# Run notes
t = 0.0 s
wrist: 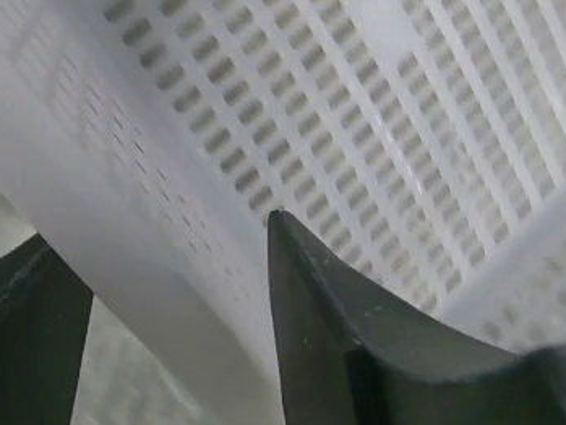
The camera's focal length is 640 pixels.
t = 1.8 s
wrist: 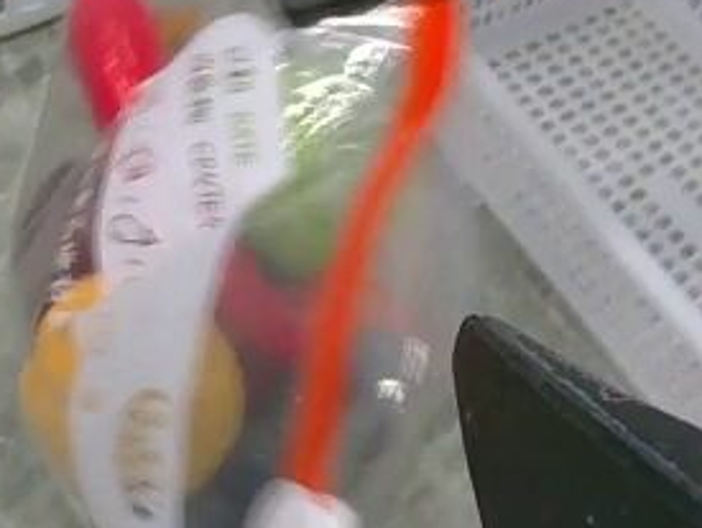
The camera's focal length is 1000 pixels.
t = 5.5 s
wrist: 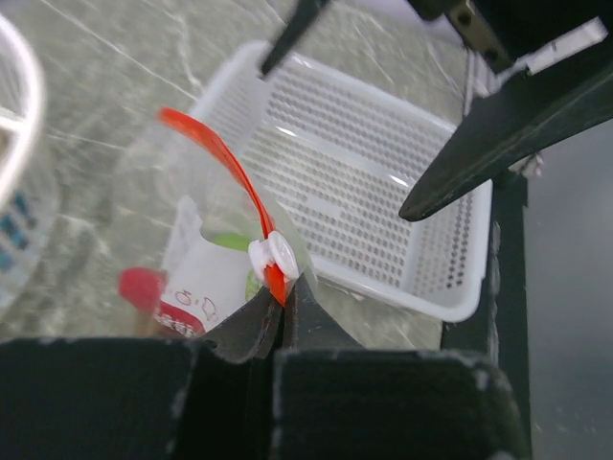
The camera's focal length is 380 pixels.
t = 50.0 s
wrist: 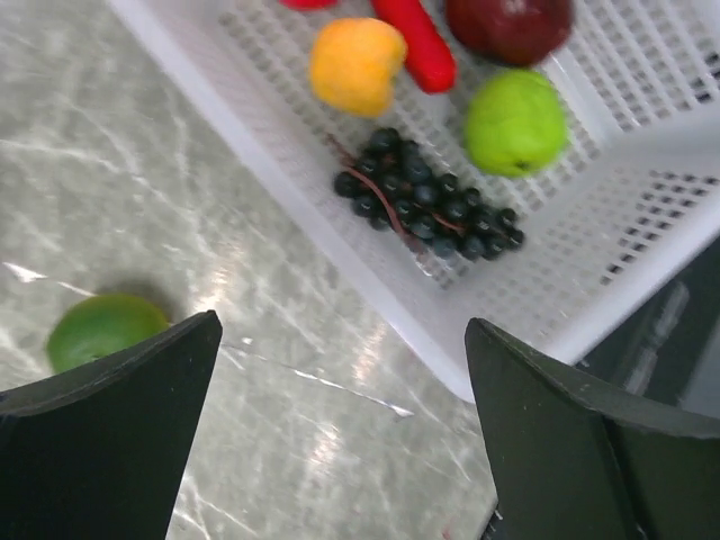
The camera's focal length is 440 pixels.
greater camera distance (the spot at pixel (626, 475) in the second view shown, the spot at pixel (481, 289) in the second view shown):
the spot at pixel (481, 289) in the second view shown
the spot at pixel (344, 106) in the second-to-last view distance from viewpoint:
50.3 cm
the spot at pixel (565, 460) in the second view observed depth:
11.0 cm
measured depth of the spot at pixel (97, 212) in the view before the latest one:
43.0 cm
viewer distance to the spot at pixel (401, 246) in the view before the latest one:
51.0 cm
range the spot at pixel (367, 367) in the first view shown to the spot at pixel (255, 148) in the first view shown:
16.5 cm
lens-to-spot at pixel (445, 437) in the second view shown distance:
46.7 cm
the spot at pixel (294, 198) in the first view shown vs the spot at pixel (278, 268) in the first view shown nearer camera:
the spot at pixel (278, 268) in the first view shown
